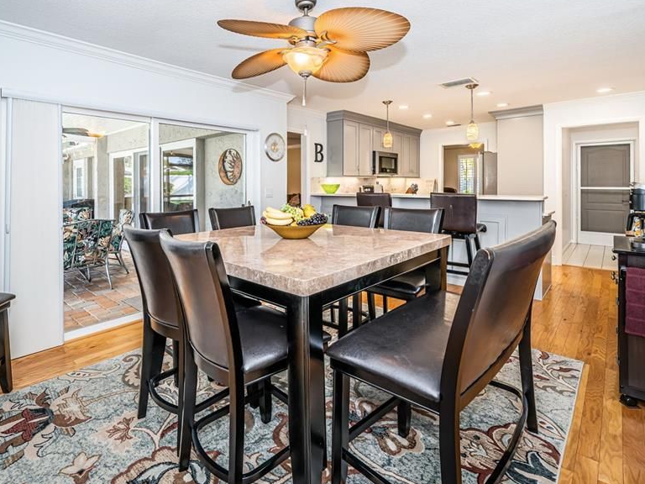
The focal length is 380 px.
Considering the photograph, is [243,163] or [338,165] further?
[338,165]

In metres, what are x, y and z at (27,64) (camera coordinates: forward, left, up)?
(2.56, 2.11, 1.27)

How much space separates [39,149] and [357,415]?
2.79 meters

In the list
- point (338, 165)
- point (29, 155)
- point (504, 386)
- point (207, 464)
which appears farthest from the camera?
point (338, 165)

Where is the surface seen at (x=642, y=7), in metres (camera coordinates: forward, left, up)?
(2.81, -2.12, 1.56)

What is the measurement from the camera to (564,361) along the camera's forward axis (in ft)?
8.63

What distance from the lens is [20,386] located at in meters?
2.12

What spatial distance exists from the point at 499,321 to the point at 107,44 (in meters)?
3.31

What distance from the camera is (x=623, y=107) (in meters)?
5.44

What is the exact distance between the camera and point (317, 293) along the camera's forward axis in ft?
3.81

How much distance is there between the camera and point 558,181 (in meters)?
5.88

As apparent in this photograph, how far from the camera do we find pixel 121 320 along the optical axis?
10.6ft

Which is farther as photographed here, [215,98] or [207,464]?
[215,98]

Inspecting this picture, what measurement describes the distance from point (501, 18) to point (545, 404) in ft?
8.18

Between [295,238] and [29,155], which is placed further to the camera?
[29,155]

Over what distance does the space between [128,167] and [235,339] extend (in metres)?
2.84

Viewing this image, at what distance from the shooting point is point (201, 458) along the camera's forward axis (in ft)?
4.41

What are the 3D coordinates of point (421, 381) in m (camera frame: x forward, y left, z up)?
(1.12, -0.28, -0.40)

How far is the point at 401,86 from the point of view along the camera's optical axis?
452 cm

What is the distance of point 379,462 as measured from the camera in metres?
1.61

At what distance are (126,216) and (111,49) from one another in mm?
1393

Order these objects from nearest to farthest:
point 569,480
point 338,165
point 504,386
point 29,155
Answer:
point 569,480 → point 504,386 → point 29,155 → point 338,165

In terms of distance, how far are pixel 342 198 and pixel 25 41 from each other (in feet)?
13.3
